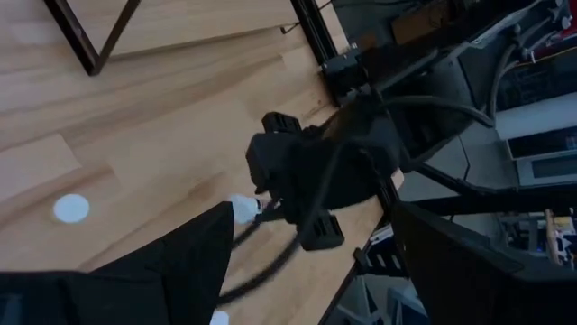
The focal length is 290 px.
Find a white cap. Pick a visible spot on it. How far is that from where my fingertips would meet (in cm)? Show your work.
Where the fingertips would meet: at (317, 216), depth: about 11.0 cm
White cap: at (70, 208), depth: about 26.1 cm
Ahead = object depth - fingertip depth = 26.1 - 11.0 = 15.1 cm
Right of the fingertips: about -20.9 cm
Down from the fingertips: about 2.0 cm
Straight-line distance = sqrt(ahead^2 + right^2 + down^2) = sqrt(15.1^2 + (-20.9)^2 + 2.0^2) = 25.9 cm
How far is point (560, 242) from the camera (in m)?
3.860
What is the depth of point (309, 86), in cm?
65.7
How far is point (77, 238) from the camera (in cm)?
31.1
